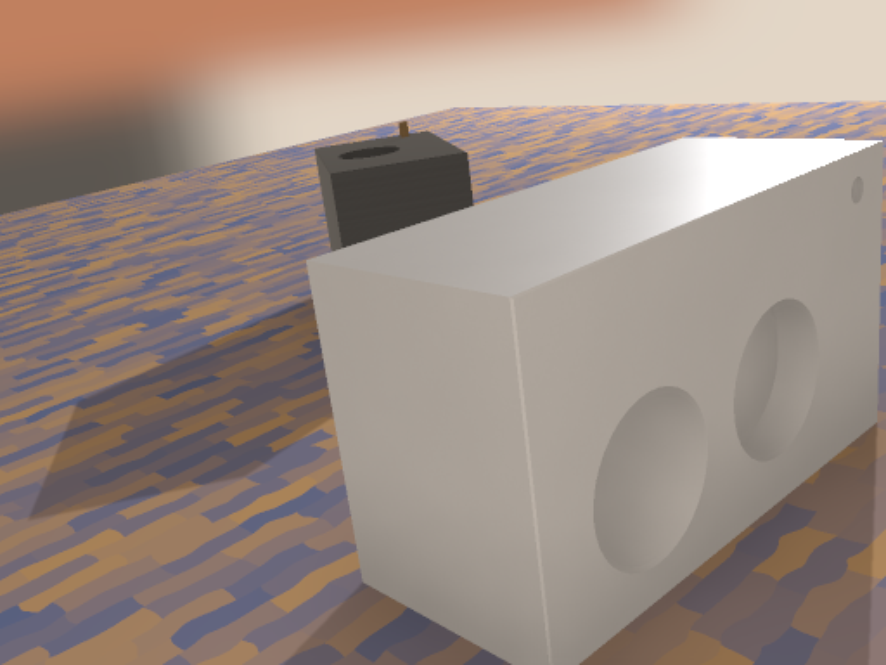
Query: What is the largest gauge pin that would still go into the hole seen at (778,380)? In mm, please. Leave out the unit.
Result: 44
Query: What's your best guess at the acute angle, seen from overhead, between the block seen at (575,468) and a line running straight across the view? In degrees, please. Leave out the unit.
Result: 43
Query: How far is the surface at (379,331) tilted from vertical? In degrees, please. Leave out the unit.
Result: 0
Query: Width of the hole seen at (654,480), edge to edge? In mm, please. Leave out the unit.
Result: 44
